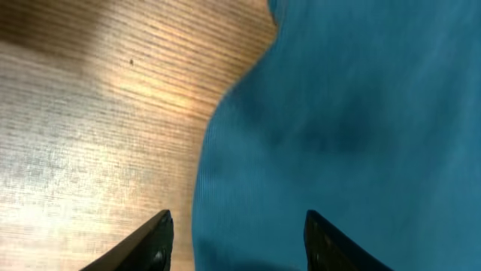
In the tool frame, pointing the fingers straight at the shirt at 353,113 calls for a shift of 62 millimetres right and 25 millimetres up.
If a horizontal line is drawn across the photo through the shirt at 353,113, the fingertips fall below it.
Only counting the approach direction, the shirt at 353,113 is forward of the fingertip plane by 54 millimetres.
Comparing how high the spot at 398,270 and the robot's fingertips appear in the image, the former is lower.
